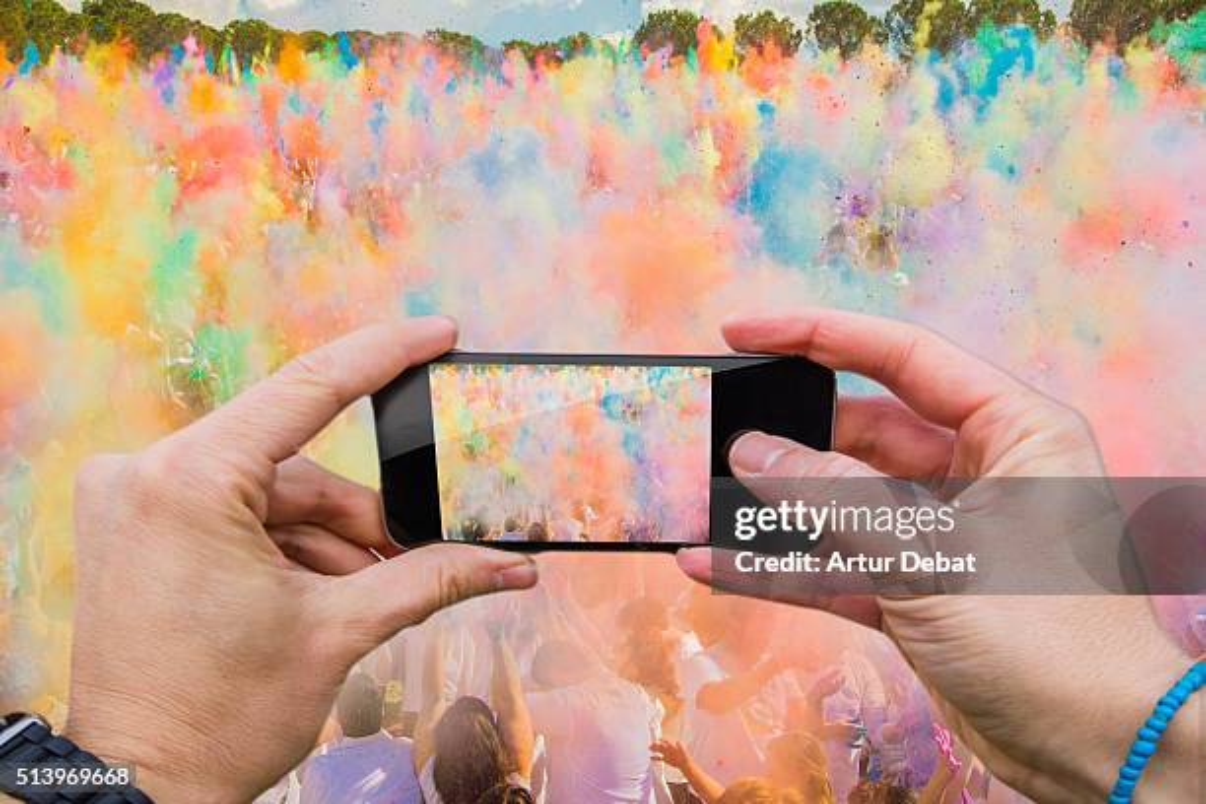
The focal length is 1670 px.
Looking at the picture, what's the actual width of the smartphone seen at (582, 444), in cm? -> I'd estimate 5.1 cm.
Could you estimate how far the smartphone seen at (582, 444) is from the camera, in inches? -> The camera is 17.9 in from the smartphone seen at (582, 444).
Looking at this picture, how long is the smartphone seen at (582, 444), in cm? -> Around 12.1 cm long.
